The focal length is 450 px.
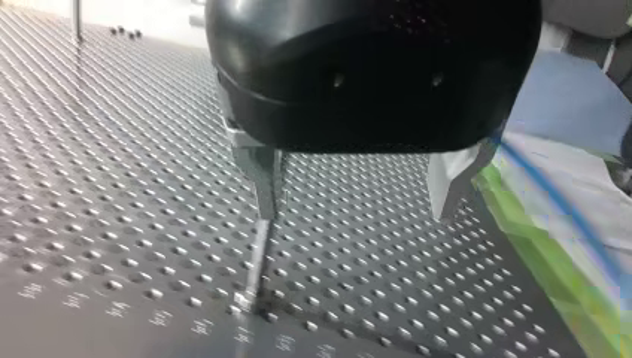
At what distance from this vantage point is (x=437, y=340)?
0.25 meters

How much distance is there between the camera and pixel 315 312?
24.3cm

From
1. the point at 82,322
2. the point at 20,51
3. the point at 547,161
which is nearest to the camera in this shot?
the point at 82,322

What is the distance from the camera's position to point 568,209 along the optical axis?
500 millimetres

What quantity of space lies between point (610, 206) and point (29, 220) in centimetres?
63.6

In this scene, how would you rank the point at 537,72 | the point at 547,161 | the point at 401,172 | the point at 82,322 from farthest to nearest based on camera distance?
the point at 537,72 > the point at 547,161 > the point at 401,172 > the point at 82,322

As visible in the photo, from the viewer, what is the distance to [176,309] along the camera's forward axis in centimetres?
22.2

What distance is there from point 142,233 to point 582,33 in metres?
1.38

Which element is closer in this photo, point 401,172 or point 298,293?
point 298,293

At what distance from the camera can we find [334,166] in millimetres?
445

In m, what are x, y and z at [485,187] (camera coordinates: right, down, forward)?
(0.178, -0.006, 0.492)

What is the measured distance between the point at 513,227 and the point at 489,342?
0.586 ft

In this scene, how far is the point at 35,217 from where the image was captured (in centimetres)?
26.3

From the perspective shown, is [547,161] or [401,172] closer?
[401,172]

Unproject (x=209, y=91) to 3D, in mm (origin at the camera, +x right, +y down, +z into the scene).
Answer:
(-143, -129, 579)

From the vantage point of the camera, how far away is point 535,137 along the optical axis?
813 mm

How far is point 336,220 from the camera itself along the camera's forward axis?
0.34 m

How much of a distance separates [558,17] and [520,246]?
110.0 centimetres

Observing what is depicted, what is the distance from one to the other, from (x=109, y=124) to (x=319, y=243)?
0.23 metres

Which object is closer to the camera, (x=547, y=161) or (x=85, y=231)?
(x=85, y=231)

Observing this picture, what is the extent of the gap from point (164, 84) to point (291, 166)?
244mm

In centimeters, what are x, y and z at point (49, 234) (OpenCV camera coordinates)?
(-15.1, 2.3, 25.3)

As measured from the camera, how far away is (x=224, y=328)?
21.8cm
